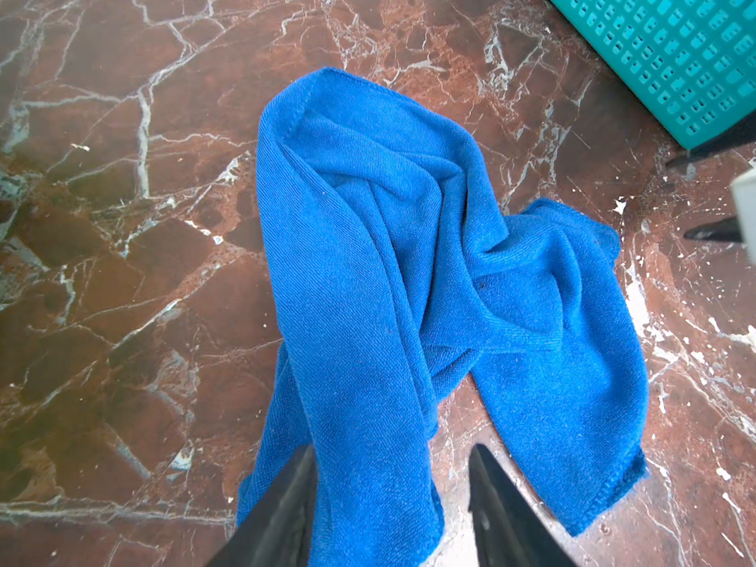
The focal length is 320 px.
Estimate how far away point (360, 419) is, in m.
0.154
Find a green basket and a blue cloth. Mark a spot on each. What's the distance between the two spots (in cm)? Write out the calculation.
Green basket: at (703, 57), depth ≈ 21.4 cm
Blue cloth: at (422, 288), depth ≈ 18.9 cm
Offset in the image plane ≈ 24.0 cm
Depth offset = 21.4 − 18.9 = 2.5 cm
Total distance = √(offset in the image plane² + depth offset²) = √(24.0² + 2.5²) = 24.1 cm
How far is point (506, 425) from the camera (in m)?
0.192
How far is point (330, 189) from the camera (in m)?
0.207
